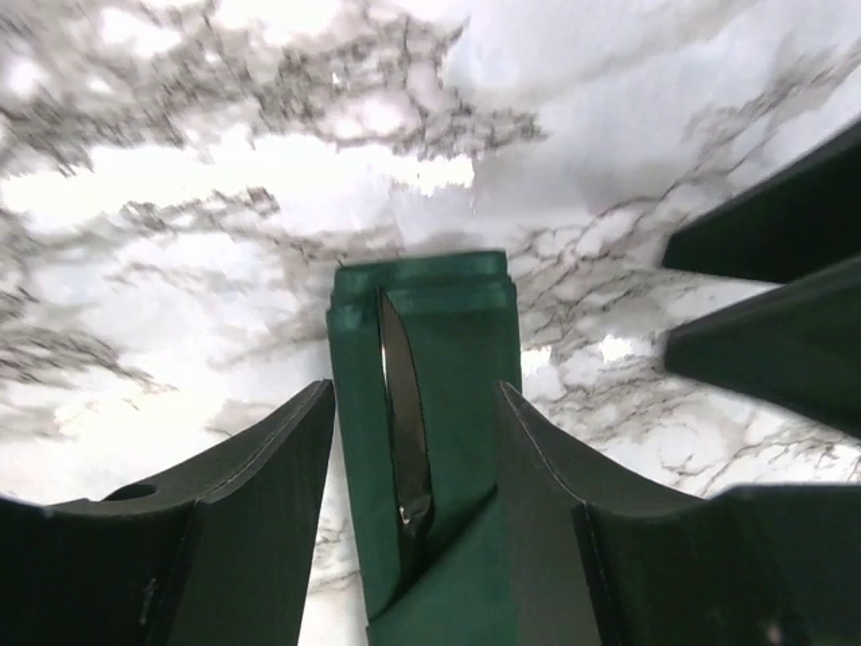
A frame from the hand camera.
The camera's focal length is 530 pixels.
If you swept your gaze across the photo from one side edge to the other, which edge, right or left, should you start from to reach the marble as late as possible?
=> Right
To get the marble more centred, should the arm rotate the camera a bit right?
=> No
